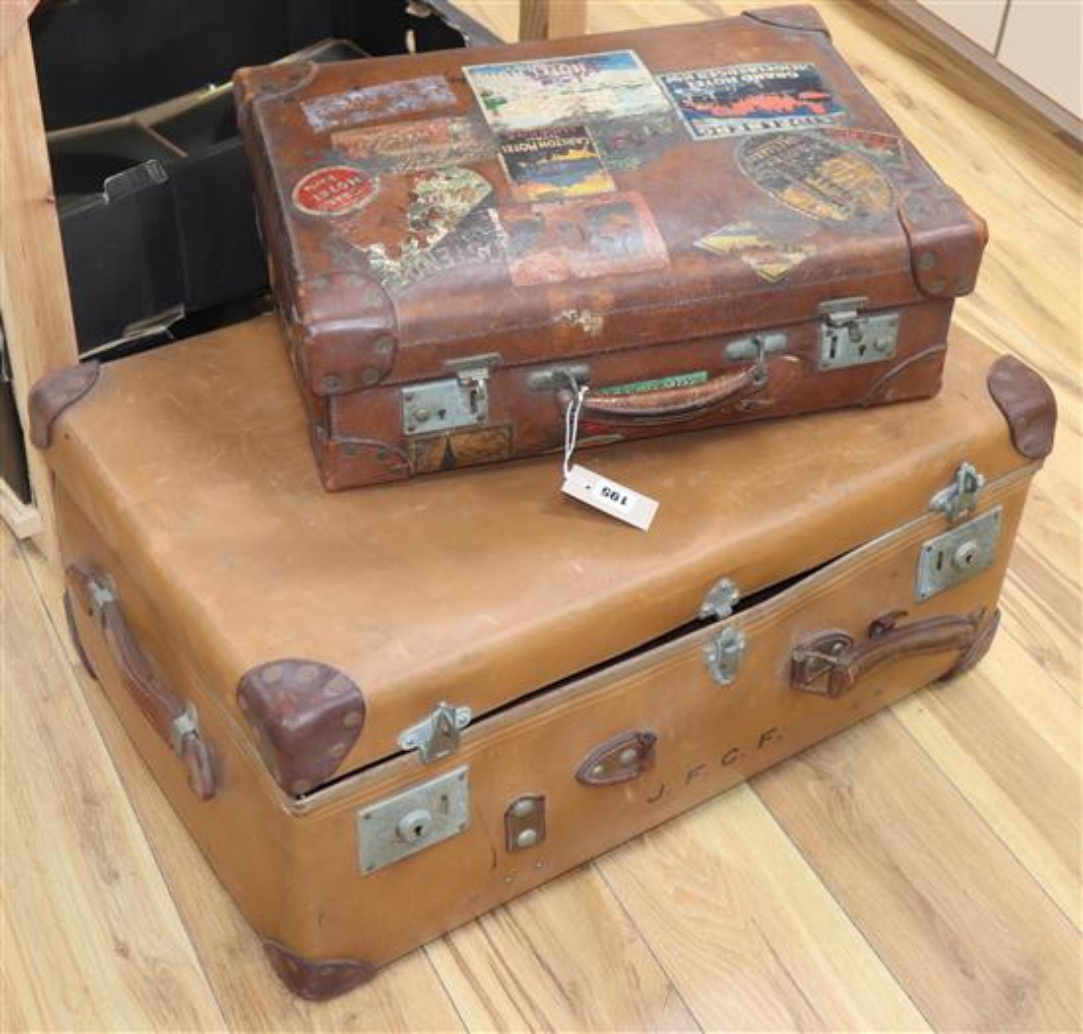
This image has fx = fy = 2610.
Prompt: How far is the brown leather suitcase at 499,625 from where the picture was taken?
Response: 187.2 cm.

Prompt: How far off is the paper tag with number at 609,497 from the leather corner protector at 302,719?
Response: The distance is about 30.6 cm.

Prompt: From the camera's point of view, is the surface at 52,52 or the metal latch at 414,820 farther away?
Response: the surface at 52,52

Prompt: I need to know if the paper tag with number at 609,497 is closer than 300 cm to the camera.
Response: yes

